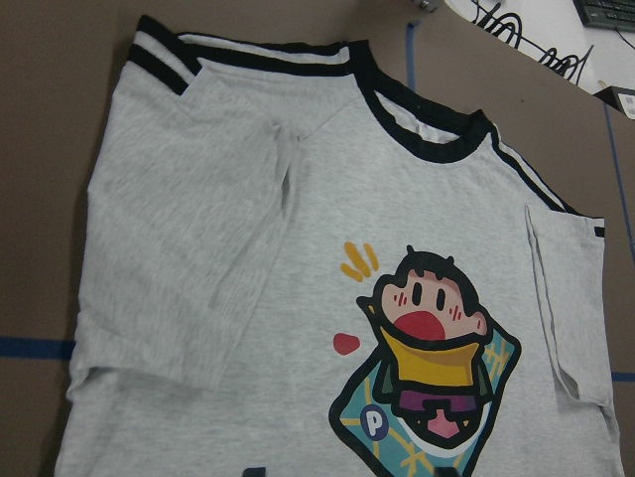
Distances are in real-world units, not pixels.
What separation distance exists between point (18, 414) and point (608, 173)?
713mm

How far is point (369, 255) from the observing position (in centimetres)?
36.7

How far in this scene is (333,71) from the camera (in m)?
0.395

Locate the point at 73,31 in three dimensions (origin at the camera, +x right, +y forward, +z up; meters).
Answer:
(-0.152, 0.287, 0.131)

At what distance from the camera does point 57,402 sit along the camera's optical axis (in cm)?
23.3

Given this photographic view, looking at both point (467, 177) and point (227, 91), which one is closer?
point (227, 91)

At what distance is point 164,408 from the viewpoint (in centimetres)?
25.8

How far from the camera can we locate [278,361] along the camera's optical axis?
30.2 centimetres

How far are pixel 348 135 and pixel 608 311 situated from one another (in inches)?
15.71

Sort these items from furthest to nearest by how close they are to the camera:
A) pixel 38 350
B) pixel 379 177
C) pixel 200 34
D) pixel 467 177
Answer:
pixel 467 177 > pixel 379 177 > pixel 200 34 > pixel 38 350

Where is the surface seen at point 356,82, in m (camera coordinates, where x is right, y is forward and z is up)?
(0.034, 0.406, 0.139)

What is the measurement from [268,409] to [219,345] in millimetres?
52

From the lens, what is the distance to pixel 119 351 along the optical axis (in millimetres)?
250

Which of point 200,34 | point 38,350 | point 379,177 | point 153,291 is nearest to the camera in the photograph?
point 38,350

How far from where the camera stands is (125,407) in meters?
0.247

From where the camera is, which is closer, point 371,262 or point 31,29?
point 31,29

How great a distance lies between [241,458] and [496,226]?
332 mm

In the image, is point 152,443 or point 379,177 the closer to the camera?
point 152,443

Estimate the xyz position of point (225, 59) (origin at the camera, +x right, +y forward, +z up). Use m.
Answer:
(-0.068, 0.339, 0.134)

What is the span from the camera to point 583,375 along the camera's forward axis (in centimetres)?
47.5

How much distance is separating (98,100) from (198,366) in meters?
0.173

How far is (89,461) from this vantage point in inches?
9.14

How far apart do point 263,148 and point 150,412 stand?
0.626 ft
